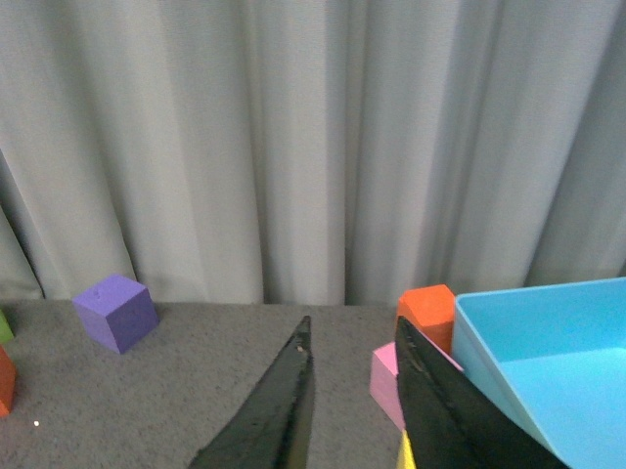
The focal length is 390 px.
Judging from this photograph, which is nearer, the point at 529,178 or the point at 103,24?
the point at 103,24

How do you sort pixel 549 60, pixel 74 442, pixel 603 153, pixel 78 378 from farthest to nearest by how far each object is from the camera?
pixel 603 153, pixel 78 378, pixel 549 60, pixel 74 442

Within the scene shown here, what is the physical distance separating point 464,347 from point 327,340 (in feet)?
0.54

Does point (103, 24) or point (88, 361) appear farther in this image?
point (88, 361)

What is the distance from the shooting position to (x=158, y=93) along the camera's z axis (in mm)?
394

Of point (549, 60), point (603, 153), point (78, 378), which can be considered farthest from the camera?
point (603, 153)

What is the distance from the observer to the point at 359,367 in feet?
1.42

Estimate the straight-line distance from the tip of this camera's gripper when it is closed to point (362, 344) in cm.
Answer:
38.3

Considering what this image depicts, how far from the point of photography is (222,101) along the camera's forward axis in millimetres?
407

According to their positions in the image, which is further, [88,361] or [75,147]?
[88,361]

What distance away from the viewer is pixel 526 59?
0.41m

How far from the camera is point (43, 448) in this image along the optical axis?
0.36 metres

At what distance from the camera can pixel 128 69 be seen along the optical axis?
1.304 feet

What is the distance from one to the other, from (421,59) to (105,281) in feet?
1.46

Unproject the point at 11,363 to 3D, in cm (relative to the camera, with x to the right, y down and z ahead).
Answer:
(-33.6, 13.9, 42.8)

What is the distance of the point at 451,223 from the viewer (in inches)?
21.32

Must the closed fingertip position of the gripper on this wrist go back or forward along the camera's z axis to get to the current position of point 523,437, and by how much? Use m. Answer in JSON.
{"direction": "back", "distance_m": 0.038}

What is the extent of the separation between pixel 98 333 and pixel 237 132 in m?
0.29

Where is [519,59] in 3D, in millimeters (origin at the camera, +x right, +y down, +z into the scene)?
(225, -197, 421)

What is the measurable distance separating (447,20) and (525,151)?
0.18m

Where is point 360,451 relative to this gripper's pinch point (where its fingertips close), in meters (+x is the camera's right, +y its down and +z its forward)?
(0.035, 0.170, 0.250)

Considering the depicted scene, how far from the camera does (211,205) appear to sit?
0.46 metres

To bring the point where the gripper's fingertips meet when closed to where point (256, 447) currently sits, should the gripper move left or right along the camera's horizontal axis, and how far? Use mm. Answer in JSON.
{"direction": "left", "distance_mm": 17}

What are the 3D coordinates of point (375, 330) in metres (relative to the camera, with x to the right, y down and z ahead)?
(0.077, 0.114, 0.486)

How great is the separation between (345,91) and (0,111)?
35.0 cm

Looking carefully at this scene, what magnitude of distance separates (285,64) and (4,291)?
48.5 cm

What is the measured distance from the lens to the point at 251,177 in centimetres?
47.0
